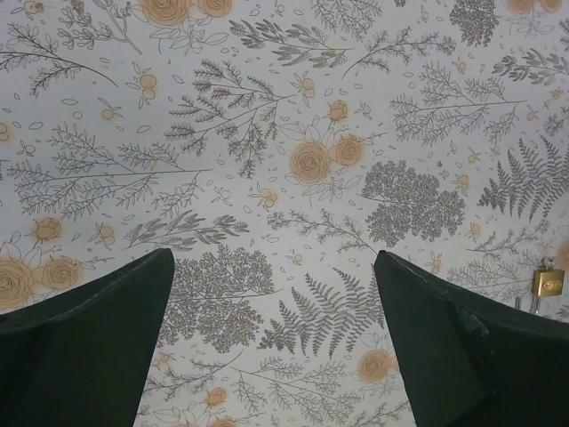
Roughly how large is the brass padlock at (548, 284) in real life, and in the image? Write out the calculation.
Real span ≈ 3.4 cm
Endpoints: (548, 269), (548, 296)
Span in the image = 296 - 269 = 27 px
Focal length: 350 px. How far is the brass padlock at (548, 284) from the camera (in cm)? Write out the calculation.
Depth = focal length · real span / span in the image = 350 · 3.4 / 27 = 44.1 cm
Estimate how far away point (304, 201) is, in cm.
33.6
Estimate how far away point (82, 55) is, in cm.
27.2
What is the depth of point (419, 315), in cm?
10.5
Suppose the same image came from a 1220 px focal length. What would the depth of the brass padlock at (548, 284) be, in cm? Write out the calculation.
Depth = focal length · real span / span in the image = 1220 · 3.4 / 27 = 153.6 cm
